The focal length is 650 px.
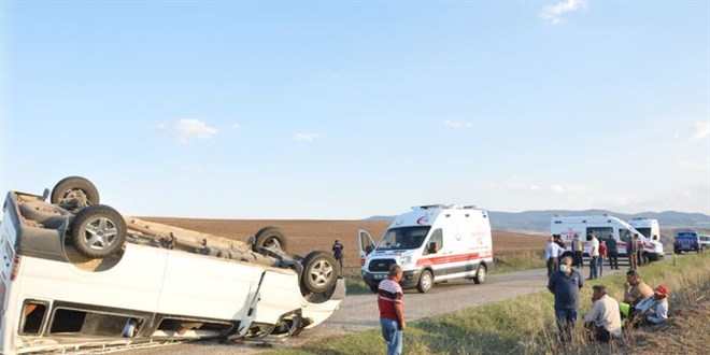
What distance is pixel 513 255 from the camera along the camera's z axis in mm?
33000

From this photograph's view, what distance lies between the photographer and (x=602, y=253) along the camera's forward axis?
23.4m

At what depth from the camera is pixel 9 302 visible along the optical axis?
24.4 ft

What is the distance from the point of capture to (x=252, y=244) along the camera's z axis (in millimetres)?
11094

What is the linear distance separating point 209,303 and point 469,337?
5.60m

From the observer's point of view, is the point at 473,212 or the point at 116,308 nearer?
the point at 116,308

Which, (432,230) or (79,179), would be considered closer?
(79,179)

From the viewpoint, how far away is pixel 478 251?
2075 cm

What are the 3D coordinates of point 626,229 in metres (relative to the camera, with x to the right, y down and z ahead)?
(12.53, 2.41, 30.06)

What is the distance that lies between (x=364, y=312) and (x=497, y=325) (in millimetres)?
2867

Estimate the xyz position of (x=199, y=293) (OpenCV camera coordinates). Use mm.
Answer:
(-2126, 1582, 8914)

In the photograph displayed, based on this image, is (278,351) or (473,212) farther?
(473,212)

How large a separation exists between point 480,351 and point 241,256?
15.6 ft

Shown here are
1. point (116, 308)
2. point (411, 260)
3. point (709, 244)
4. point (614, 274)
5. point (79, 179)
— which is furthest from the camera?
point (709, 244)

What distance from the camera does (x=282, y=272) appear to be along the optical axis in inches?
388

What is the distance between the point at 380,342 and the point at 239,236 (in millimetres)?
46871

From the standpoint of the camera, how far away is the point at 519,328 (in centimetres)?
1393

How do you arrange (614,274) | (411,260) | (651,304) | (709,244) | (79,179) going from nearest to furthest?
(79,179) < (651,304) < (411,260) < (614,274) < (709,244)

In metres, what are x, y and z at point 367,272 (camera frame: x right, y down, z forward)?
(0.35, 2.68, 18.36)

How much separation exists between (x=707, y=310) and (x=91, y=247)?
11.0m

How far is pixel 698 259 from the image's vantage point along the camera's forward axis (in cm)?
3092

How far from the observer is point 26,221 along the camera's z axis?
26.3 ft

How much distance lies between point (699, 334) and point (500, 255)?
23675 mm
